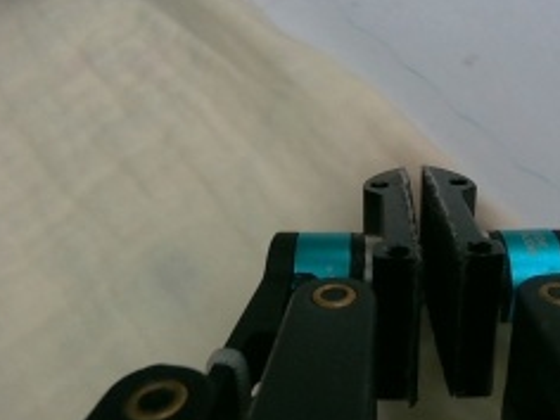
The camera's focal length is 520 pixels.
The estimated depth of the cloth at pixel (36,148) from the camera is 15.3 cm.
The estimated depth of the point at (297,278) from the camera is 8.2 cm.
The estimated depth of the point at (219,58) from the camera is 14.7 cm.
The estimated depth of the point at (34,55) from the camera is 16.8 cm.
